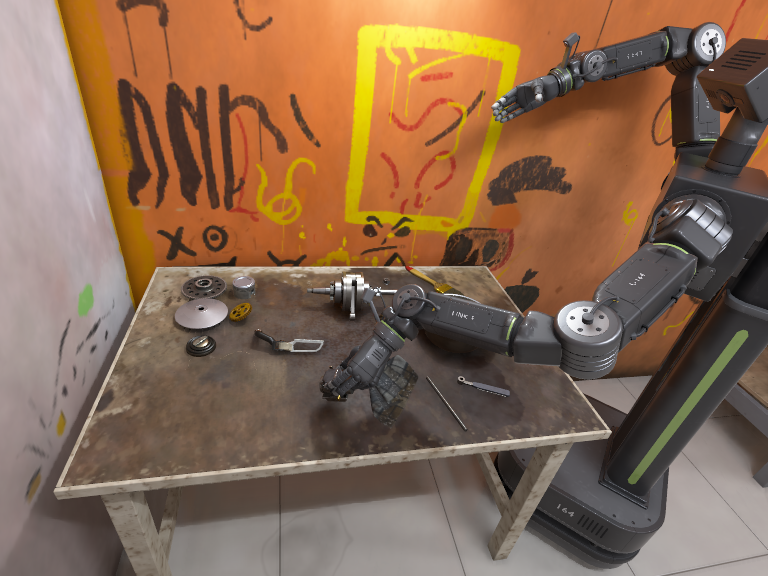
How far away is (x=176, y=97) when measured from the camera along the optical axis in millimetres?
970

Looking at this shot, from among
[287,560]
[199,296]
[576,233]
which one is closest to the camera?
[199,296]

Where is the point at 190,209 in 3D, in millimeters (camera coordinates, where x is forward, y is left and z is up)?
(1121, 515, 209)

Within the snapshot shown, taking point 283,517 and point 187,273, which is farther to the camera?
point 283,517

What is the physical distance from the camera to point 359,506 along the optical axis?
130.2 cm

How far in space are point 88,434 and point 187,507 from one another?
65.2cm

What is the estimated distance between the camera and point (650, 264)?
68.0 cm

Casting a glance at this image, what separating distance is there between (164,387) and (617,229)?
4.711 feet

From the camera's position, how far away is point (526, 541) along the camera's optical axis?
1.273 meters

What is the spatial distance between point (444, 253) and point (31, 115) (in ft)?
3.422

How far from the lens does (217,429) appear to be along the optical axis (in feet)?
2.506

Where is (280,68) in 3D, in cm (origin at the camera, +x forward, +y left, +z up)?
(97.9, 24.0, 51.0)

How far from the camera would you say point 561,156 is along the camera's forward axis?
124.9cm

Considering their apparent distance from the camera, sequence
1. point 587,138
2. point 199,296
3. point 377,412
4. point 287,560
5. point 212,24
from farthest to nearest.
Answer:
point 587,138, point 287,560, point 199,296, point 212,24, point 377,412

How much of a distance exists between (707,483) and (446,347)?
1282 millimetres

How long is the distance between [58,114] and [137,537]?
840mm

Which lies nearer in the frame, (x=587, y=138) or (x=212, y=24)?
(x=212, y=24)

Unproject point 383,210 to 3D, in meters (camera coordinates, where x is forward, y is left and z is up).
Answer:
(1.233, 0.001, 0.227)

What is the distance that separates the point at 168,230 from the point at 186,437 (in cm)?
62.4

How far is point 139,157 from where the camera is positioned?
1026 mm

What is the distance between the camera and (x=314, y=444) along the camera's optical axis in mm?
762

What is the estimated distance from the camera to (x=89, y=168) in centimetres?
96.5

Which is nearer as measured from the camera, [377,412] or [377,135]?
[377,412]
